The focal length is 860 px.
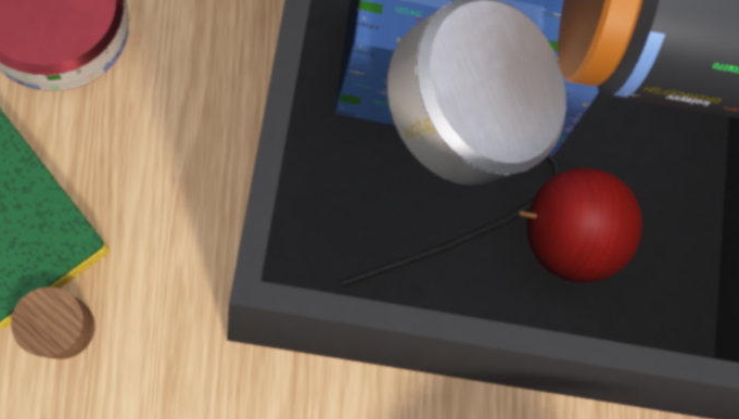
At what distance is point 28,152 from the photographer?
45.8 centimetres

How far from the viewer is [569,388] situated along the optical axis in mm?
430

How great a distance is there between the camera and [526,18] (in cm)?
41.0

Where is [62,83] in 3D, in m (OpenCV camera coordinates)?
(-0.172, -0.071, 0.479)

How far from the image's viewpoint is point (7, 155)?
455 millimetres

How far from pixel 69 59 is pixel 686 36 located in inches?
12.28

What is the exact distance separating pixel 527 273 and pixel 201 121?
0.214 m

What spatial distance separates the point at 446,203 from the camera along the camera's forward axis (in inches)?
20.33

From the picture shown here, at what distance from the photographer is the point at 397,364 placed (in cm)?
45.3

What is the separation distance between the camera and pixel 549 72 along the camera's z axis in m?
0.411

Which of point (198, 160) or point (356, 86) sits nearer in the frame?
point (356, 86)

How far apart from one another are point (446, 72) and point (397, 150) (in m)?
0.141

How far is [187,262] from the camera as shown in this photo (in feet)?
1.598

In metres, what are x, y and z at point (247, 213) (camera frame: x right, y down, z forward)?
(-0.039, 0.001, 0.276)

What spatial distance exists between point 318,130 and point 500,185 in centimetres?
11.6

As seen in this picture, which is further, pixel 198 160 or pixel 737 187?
pixel 737 187
